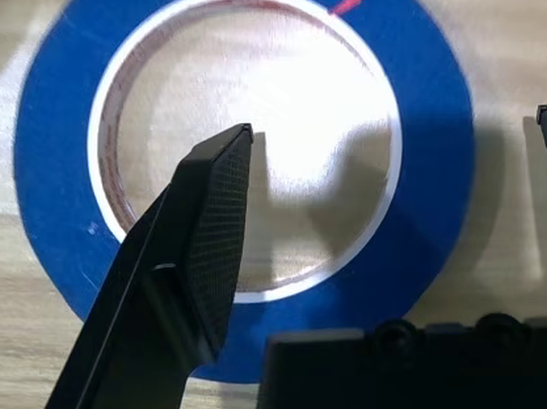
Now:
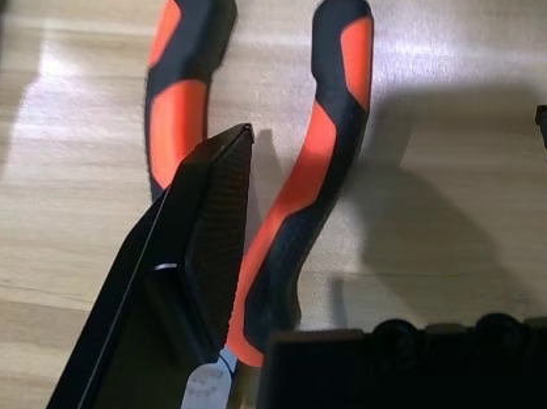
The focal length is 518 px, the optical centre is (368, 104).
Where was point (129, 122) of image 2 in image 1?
out of view
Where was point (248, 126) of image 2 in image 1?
on the gripper
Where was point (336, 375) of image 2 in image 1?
on the gripper
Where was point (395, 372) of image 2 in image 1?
on the gripper
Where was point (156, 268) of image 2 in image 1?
on the gripper
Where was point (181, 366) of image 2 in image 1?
on the gripper
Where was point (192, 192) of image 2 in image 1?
on the gripper
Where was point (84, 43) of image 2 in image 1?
out of view
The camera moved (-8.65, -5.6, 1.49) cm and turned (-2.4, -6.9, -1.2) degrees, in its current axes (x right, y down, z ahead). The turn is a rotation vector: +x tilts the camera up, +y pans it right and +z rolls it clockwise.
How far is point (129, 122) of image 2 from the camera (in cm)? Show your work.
Same point in image 1: out of view, so can't triangulate
Depth ≈ 16.0 cm
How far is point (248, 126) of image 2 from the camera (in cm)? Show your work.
Same point in image 1: it moves with the camera, so can't triangulate
Depth ≈ 12.6 cm
